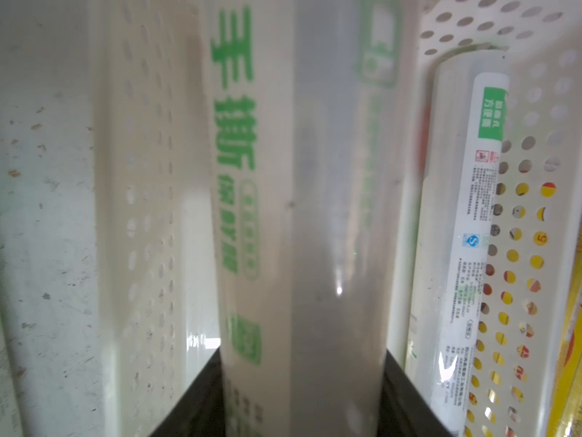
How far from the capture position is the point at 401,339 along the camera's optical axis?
0.203 metres

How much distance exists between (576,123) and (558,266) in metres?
0.082

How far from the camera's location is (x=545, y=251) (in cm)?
15.0

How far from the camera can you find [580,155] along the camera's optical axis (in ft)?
0.452

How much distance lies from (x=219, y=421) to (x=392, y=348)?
0.174 metres

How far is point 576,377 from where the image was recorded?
20.8cm

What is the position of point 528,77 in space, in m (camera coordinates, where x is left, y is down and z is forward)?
(-0.157, -0.088, 0.153)

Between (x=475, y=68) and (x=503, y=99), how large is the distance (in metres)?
0.027

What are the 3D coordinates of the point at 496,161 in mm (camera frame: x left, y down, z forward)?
(-136, -36, 155)

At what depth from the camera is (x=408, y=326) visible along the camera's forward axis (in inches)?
7.85

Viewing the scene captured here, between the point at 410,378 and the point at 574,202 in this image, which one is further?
the point at 410,378

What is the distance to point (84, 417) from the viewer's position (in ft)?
0.631

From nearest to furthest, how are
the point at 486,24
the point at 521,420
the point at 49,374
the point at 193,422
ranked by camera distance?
the point at 193,422 → the point at 486,24 → the point at 521,420 → the point at 49,374

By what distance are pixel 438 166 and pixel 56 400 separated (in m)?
0.318

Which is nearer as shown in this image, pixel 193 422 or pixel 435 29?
pixel 193 422

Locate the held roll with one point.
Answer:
(294,188)

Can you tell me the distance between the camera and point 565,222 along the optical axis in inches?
5.62

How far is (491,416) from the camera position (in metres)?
0.174
